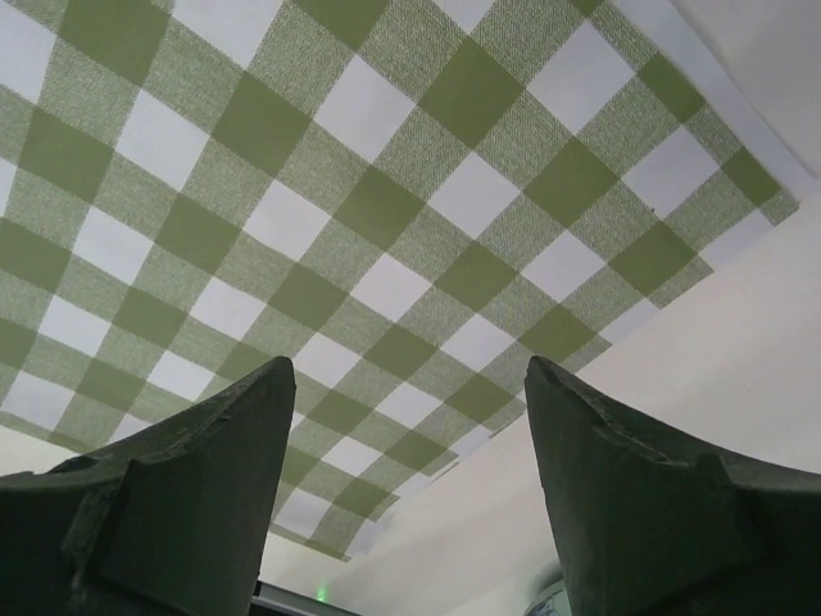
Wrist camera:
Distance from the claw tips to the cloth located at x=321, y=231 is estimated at three inches.
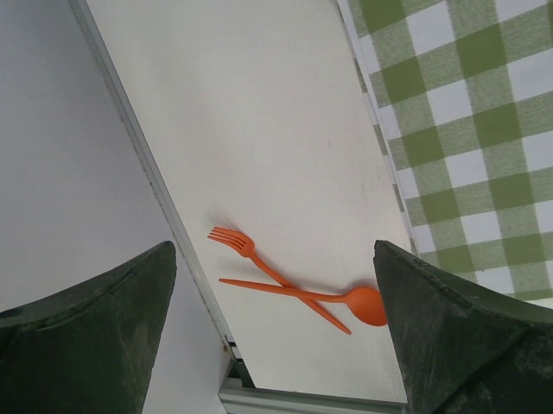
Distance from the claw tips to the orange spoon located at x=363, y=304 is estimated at eight inches.
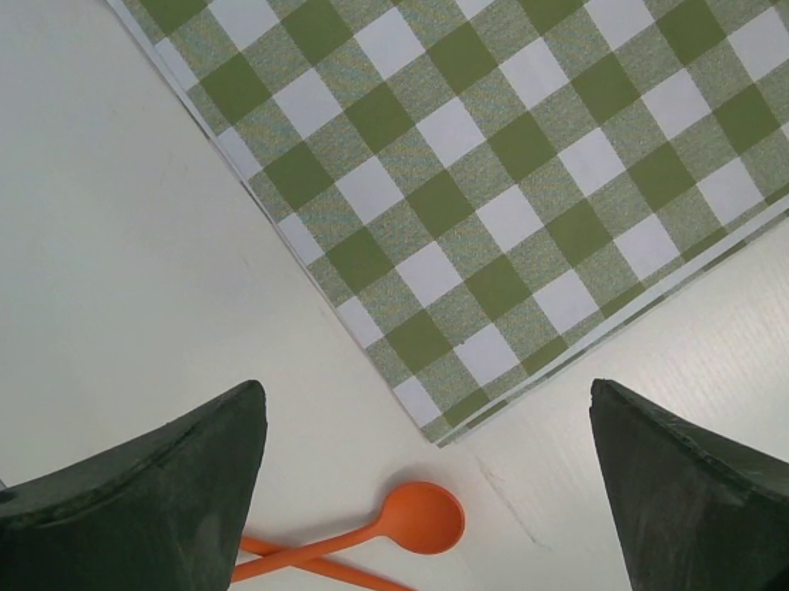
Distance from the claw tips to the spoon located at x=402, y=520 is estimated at six inches.
